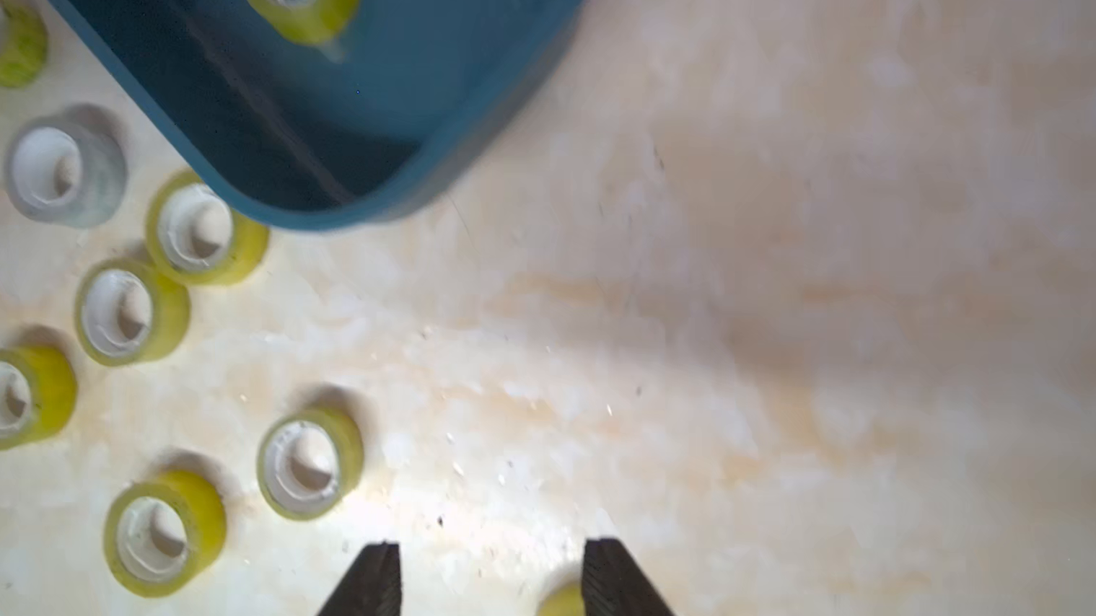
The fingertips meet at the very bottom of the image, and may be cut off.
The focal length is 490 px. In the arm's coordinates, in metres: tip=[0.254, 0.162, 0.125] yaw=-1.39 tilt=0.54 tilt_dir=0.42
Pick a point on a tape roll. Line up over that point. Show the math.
Tape roll: pixel (16, 385)
Going straight down, the gripper lands at: (520, 450)
Gap right in the image ≈ -0.256 m
Gap up in the image ≈ 0.021 m
Image right, in the arm's axes = (cos(yaw), sin(yaw)) = (cos(-1.39), sin(-1.39)) = (0.180, -0.984)
Image up, in the arm's axes = (-sin(yaw), cos(yaw)) = (0.984, 0.180)
Move = gap right × image right + gap up × image up = -0.256 × (0.180, -0.984) + 0.021 × (0.984, 0.180) = (-0.025, 0.256) m
Target = tip + move = (0.254, 0.162) + (-0.025, 0.256) = (0.229, 0.418) m
Length of the move = √((-0.025)² + 0.256²) = 0.257 m
Lined up before moving (within 0.02 m)? 0.257 ≥ 0.02, so no
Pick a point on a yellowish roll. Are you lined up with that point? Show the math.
Yellowish roll: pixel (203, 241)
Going straight down, the gripper lands at: (520, 450)
Gap right in the image ≈ -0.154 m
Gap up in the image ≈ 0.088 m
Image right, in the arm's axes = (cos(yaw), sin(yaw)) = (cos(-1.39), sin(-1.39)) = (0.180, -0.984)
Image up, in the arm's axes = (-sin(yaw), cos(yaw)) = (0.984, 0.180)
Move = gap right × image right + gap up × image up = -0.154 × (0.180, -0.984) + 0.088 × (0.984, 0.180) = (0.059, 0.167) m
Target = tip + move = (0.254, 0.162) + (0.059, 0.167) = (0.313, 0.329) m
Length of the move = √(0.059² + 0.167²) = 0.177 m
Lined up (within 0.02 m)? 0.177 ≥ 0.02, so no
